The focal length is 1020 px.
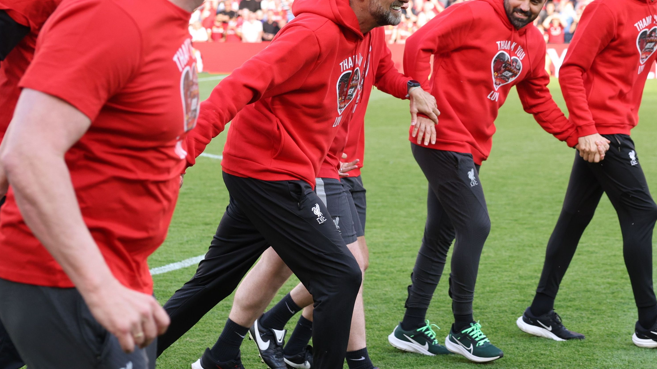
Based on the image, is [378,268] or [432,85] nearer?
[432,85]

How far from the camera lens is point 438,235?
17.7ft

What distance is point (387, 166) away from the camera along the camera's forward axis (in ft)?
38.4

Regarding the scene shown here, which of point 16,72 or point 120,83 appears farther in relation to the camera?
point 16,72

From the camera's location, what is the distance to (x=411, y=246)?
25.2 ft

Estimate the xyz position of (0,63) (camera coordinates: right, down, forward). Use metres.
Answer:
(-0.95, -0.35, 2.94)

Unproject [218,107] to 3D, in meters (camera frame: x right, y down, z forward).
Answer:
(-0.37, -0.26, 3.48)

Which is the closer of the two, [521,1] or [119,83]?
[119,83]

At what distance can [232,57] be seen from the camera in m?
23.2

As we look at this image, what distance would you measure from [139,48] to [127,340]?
0.60m

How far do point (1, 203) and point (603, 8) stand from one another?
335 cm

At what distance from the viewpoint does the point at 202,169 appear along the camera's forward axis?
11445mm

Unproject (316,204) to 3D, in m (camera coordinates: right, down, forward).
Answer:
(-0.05, 0.08, 3.96)

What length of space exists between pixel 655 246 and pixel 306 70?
4.71 m

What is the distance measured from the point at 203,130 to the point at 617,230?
566 centimetres

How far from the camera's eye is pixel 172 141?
232 centimetres

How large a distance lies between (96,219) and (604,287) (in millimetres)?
4889

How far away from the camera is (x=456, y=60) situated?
17.4 ft

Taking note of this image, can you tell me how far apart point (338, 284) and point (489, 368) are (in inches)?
55.5

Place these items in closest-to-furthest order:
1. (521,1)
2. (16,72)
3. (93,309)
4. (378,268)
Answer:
1. (93,309)
2. (16,72)
3. (521,1)
4. (378,268)

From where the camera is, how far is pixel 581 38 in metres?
5.36

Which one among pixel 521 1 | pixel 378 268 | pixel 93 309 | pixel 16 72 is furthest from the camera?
pixel 378 268

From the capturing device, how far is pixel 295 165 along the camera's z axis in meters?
3.99
